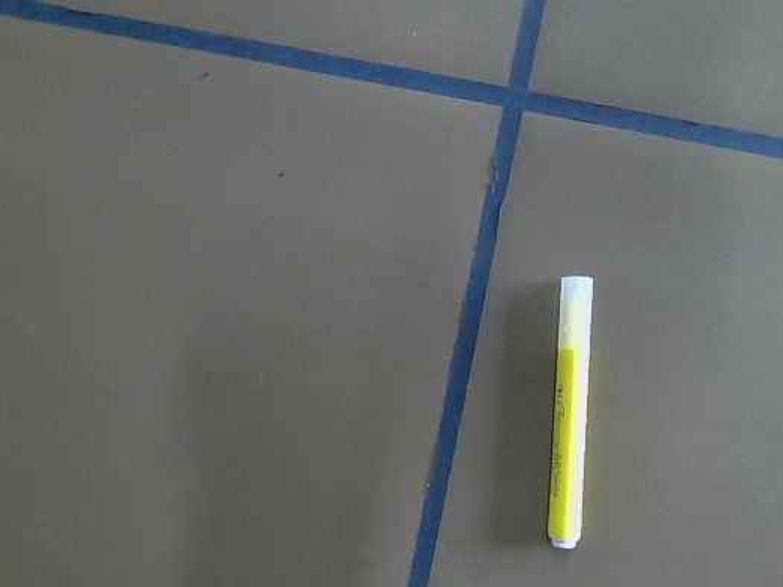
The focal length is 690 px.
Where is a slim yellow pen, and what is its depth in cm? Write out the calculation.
Location: (569, 414)
Endpoints: (563, 548), (577, 276)
Size in the image = sqrt((577 - 563)^2 + (548 - 276)^2) = 272 px
Real size ≈ 13.4 cm
Distance from the camera = focal length * real size / size in the image = 690 * 13.4 / 272 = 34.0 cm
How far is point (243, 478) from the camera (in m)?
0.354
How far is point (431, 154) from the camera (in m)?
0.355
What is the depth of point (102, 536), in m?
0.355
